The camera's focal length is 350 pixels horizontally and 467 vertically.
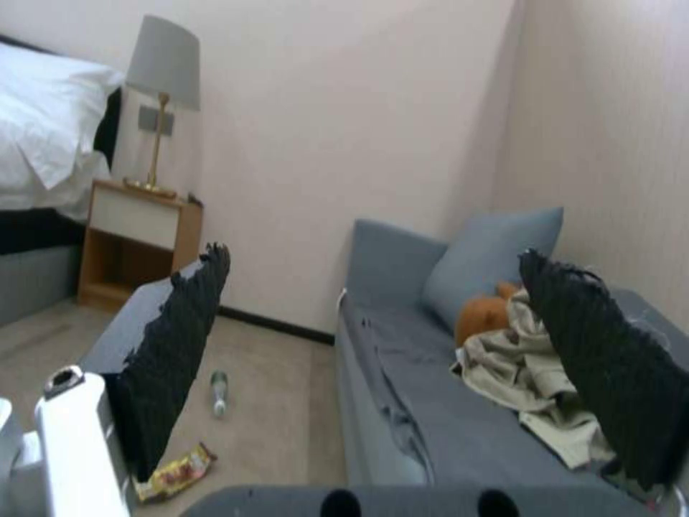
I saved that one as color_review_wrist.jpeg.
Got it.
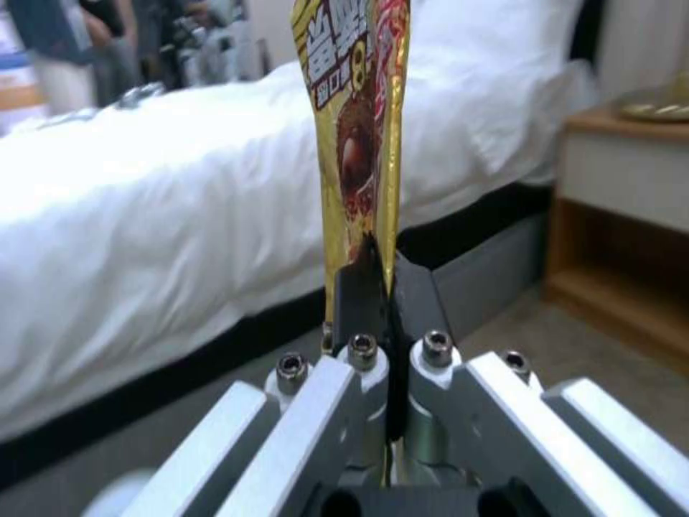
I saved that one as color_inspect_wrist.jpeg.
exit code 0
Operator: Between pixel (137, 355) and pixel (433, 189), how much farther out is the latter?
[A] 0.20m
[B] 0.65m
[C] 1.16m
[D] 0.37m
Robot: A
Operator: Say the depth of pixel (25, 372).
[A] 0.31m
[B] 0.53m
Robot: B
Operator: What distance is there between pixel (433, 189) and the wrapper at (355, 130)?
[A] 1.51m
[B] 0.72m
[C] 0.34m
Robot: B
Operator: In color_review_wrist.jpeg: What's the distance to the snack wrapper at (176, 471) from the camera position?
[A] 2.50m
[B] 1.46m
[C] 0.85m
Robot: C
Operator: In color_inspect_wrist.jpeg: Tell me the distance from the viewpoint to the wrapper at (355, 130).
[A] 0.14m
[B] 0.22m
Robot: A
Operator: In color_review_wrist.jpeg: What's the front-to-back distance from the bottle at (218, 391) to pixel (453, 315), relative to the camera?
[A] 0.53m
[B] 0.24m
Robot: B
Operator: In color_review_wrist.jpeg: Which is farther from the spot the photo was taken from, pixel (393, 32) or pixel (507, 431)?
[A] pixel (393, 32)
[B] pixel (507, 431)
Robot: A
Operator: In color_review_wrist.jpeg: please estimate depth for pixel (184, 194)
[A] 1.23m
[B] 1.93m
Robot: B
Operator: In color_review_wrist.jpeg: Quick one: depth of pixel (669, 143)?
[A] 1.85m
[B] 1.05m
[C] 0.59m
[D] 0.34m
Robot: B
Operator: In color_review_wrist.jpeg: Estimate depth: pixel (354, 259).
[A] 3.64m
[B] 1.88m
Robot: B
